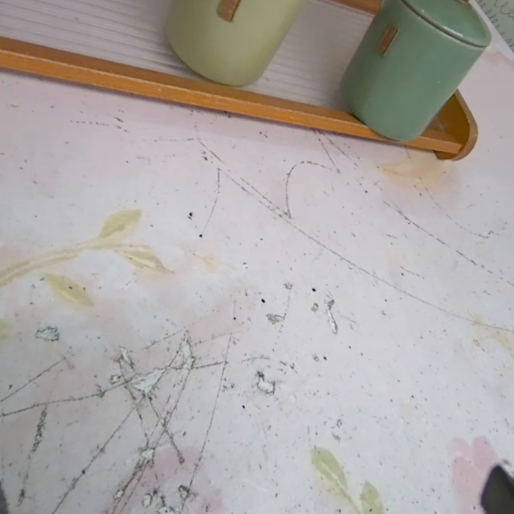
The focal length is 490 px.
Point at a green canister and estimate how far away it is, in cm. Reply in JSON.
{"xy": [427, 38], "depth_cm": 32.8}
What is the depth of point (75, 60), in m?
0.285
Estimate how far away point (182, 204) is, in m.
0.296
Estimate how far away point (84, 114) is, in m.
0.297
